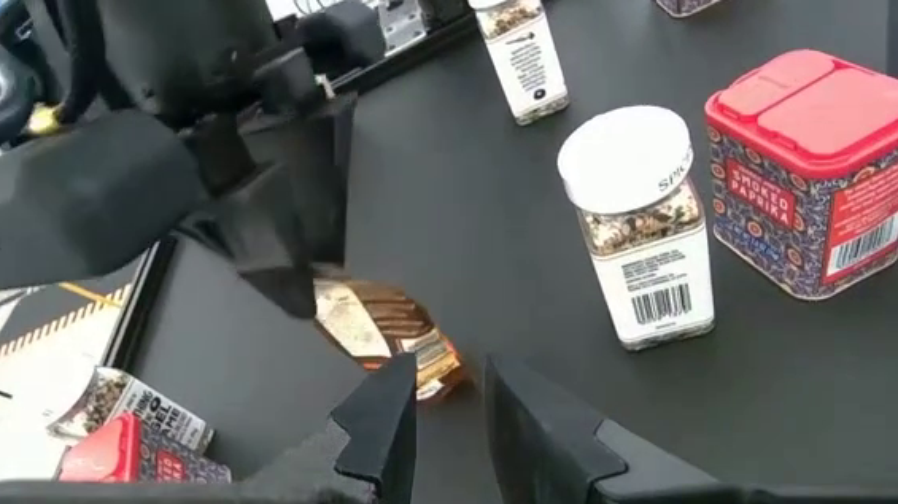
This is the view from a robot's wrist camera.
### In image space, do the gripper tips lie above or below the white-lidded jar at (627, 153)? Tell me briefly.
The gripper tips appear below the white-lidded jar at (627, 153) in the 2D image.

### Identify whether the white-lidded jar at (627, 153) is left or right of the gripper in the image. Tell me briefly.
The white-lidded jar at (627, 153)? right.

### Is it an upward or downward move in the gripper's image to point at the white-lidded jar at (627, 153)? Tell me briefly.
Up, as the camera sees it.

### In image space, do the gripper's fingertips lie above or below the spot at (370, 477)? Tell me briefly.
In the image, the gripper's fingertips are above the spot at (370, 477).

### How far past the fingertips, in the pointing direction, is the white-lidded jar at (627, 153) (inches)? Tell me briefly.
Around 3.7 in to go.

